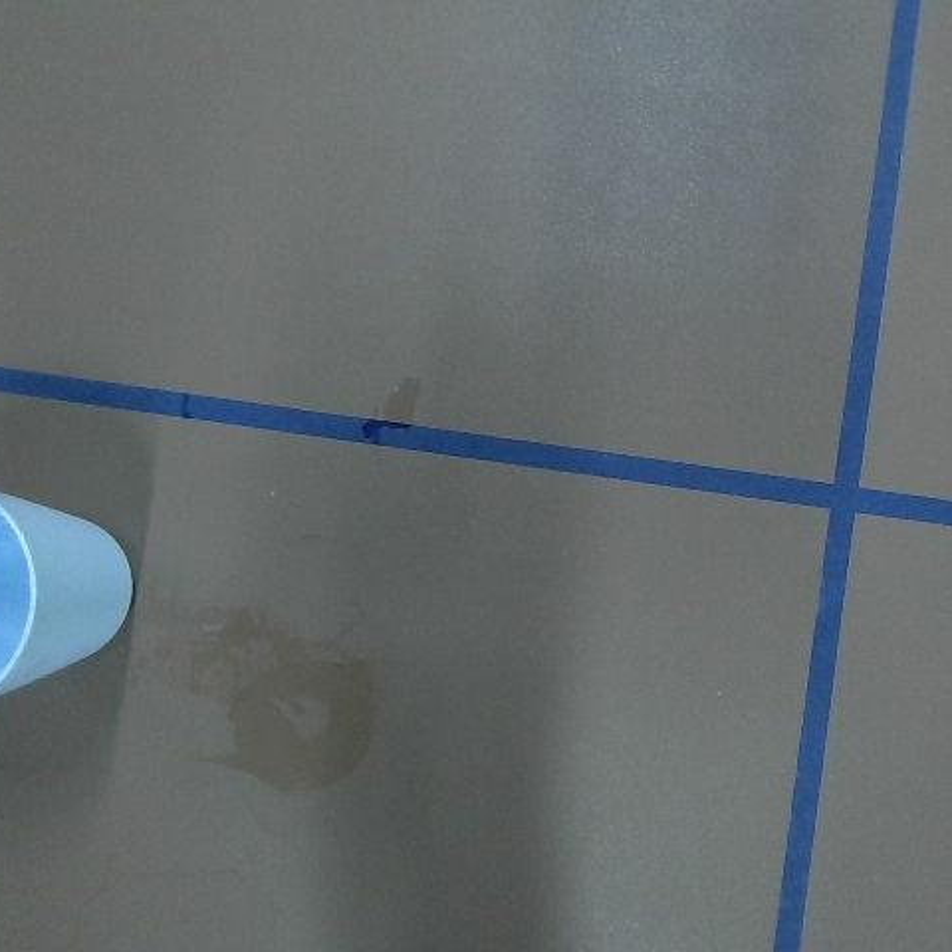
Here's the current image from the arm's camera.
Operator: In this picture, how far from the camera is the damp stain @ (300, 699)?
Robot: 36.1 centimetres
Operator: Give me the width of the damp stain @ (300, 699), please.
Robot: 7.9 centimetres
